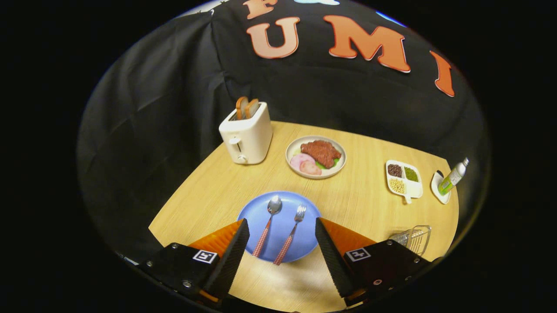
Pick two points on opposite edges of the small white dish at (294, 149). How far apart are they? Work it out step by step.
Actual size ≈ 20.7 cm
Edge pixels: (286, 157), (345, 157)
Apparent size = 345 - 286 = 59 px
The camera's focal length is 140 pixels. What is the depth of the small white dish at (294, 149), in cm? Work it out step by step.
Depth = focal length * actual size / apparent size = 140 * 20.7 / 59 = 49.1 cm
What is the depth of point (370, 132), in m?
0.576
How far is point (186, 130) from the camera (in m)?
0.697
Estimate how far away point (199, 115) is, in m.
0.732
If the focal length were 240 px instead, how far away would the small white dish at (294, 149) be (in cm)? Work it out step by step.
Depth = focal length * actual size / apparent size = 240 * 20.7 / 59 = 84.2 cm
